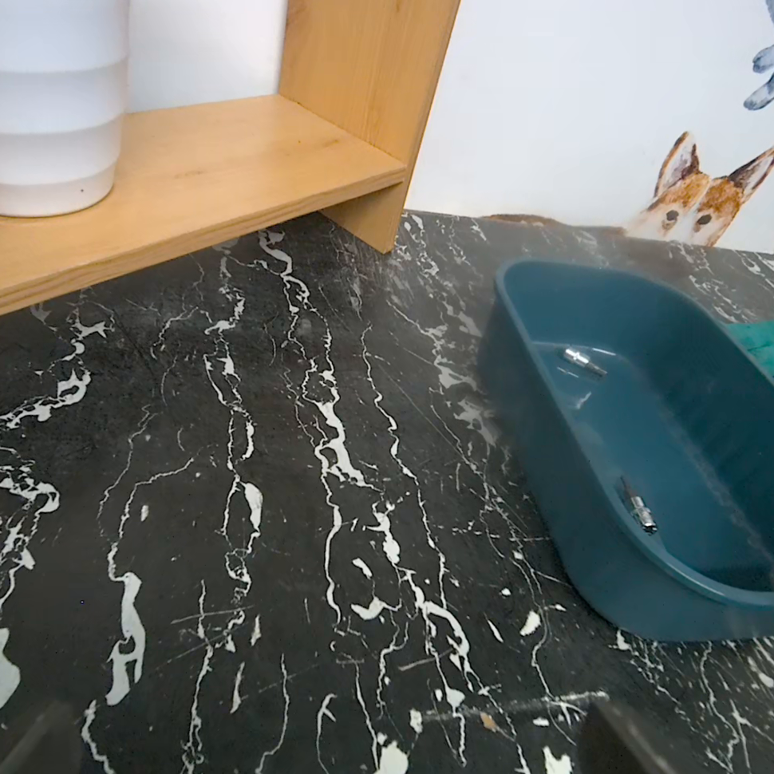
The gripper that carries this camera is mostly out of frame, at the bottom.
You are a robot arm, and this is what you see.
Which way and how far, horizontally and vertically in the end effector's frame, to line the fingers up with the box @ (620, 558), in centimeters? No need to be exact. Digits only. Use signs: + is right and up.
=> (+13, -7)
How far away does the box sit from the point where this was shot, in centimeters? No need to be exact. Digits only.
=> 24
